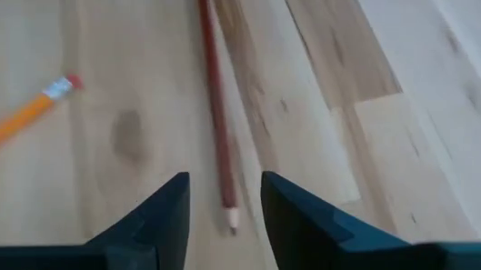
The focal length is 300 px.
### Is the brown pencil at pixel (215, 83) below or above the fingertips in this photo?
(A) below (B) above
B

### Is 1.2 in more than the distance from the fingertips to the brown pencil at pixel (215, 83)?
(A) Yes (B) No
B

